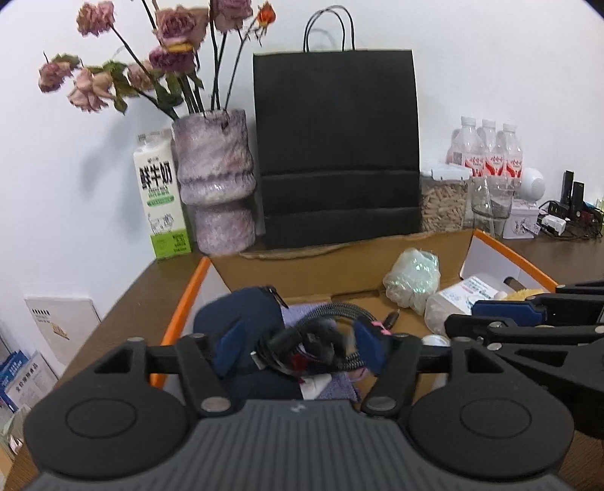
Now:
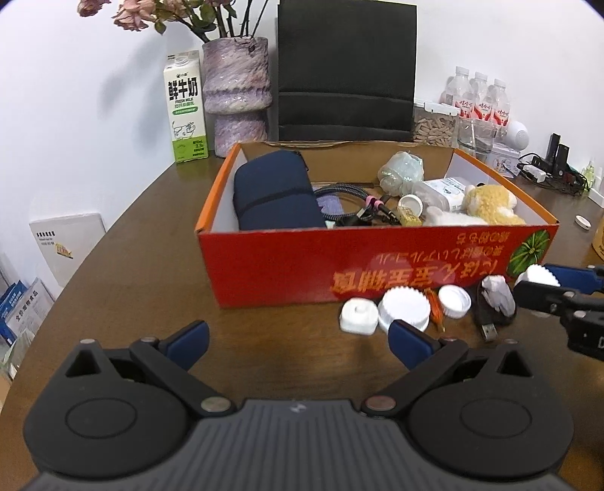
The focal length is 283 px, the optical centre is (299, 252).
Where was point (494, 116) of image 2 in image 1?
[507, 168]
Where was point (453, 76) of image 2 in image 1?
[459, 128]
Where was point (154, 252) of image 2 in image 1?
hidden
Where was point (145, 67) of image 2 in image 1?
[120, 147]
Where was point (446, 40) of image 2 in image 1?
[447, 87]
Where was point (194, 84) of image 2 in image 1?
[167, 170]
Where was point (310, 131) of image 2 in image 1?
[301, 220]
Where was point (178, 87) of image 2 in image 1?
[150, 174]
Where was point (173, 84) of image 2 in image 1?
[144, 170]
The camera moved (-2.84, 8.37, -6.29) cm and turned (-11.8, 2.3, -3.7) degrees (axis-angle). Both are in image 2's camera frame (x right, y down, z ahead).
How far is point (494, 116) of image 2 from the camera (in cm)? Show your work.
Match in image 1: (507, 168)
Lens distortion: too large to triangulate
Depth ~ 50.6 cm
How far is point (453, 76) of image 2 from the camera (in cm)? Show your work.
Match in image 1: (459, 128)
Lens distortion: too large to triangulate
Depth ~ 50.2 cm
